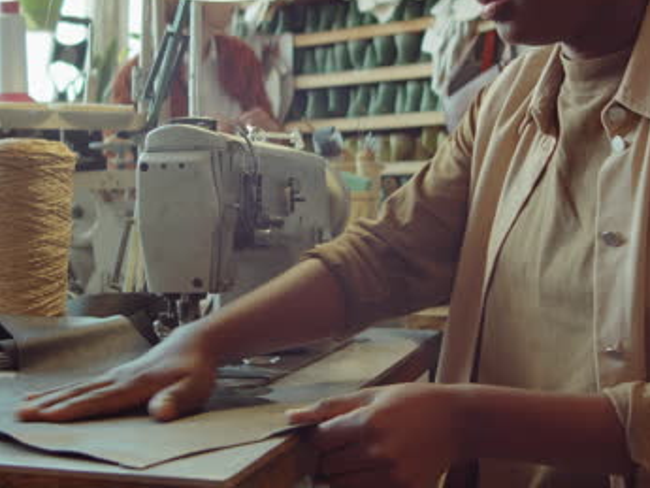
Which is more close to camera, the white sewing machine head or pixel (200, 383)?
pixel (200, 383)
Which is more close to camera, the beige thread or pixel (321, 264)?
pixel (321, 264)
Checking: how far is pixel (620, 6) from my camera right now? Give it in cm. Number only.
143
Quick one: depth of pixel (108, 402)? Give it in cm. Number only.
130
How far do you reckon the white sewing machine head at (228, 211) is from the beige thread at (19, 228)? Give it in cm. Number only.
33
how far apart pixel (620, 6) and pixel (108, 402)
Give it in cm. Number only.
70
